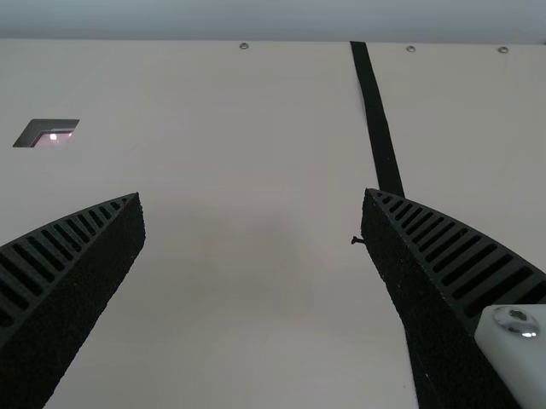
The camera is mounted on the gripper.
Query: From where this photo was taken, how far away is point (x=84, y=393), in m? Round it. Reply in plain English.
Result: Looking through the camera, point (x=84, y=393) is about 0.24 metres away.
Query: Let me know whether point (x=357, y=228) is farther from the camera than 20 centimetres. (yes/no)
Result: yes
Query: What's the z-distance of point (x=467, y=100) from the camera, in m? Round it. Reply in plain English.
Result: Point (x=467, y=100) is at a depth of 0.44 metres.
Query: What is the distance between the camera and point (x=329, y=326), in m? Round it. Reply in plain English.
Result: The camera is separated from point (x=329, y=326) by 0.26 metres.
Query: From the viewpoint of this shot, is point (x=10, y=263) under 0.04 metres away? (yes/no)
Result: no
